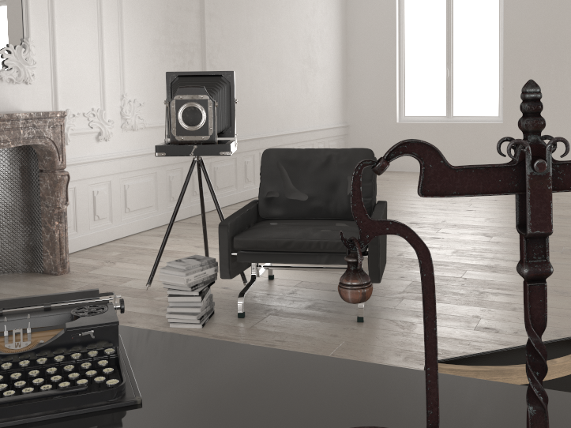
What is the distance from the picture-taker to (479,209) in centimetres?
788

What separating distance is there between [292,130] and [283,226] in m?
5.72

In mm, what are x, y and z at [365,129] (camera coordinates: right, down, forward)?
(1369, -1455, 11864)

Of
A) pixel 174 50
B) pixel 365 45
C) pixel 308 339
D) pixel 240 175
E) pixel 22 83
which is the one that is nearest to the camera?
pixel 308 339

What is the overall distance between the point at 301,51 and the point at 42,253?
227 inches

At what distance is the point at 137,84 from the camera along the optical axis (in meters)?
6.78

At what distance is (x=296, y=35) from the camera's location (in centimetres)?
995

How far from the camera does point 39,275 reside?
543 centimetres

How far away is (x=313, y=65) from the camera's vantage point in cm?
1054

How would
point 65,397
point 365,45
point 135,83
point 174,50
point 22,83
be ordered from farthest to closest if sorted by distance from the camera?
point 365,45 > point 174,50 > point 135,83 > point 22,83 > point 65,397

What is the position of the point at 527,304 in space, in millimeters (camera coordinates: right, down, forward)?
(259, 96, 751)

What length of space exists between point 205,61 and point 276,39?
1899 mm

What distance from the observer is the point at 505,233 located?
21.6 feet

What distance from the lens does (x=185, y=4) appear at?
24.3ft

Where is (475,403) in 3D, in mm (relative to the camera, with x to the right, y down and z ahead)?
(289, 286, 1080)

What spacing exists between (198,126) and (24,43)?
1.81 meters

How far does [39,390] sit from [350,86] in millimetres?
11096

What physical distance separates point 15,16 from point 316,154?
2624 mm

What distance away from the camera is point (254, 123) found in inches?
353

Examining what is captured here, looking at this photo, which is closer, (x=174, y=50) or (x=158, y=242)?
(x=158, y=242)

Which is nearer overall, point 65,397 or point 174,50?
point 65,397

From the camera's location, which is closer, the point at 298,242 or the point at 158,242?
the point at 298,242

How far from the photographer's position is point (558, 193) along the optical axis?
892 cm
